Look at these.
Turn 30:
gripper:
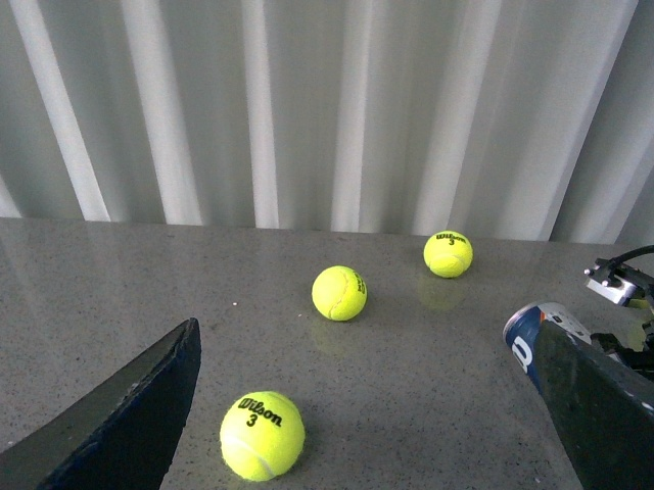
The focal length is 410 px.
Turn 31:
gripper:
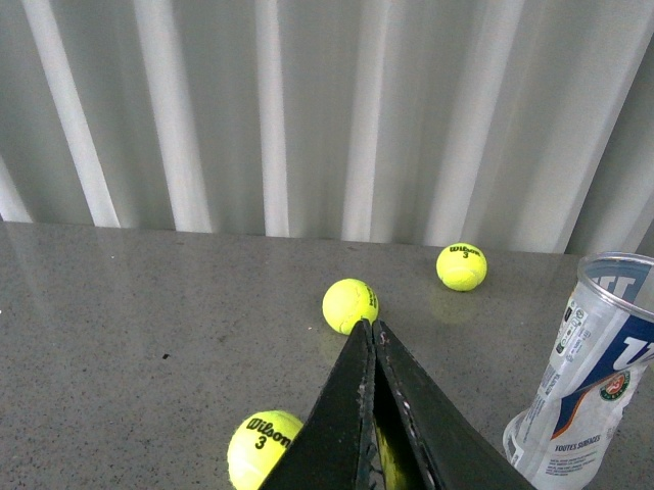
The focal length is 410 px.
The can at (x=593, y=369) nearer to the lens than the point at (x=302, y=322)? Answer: Yes.
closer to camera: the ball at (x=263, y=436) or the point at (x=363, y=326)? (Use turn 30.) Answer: The ball at (x=263, y=436).
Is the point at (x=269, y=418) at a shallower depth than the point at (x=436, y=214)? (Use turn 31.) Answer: Yes.
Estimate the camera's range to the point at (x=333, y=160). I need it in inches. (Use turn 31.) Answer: 24.7 inches.
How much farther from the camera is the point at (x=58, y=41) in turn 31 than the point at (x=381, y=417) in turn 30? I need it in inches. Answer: 5.4 inches.
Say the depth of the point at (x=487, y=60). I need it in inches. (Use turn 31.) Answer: 21.3 inches.
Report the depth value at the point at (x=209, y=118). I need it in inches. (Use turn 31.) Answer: 23.7 inches.
